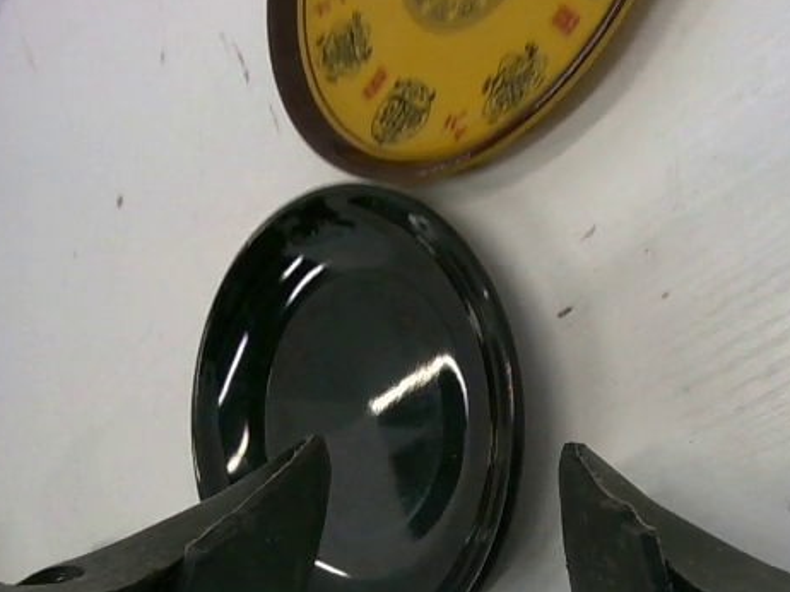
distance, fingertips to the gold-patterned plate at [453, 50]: 12.8 cm
